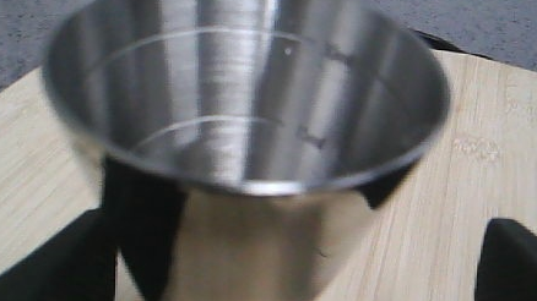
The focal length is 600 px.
Hey, is the jigger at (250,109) within 0.02 metres of your fingertips right now? No.
